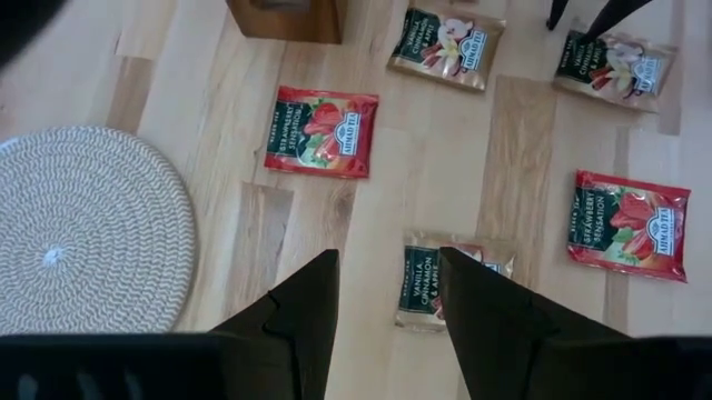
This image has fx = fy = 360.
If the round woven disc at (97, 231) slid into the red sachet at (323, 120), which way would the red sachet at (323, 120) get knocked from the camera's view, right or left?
right
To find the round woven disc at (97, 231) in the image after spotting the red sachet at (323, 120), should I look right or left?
left
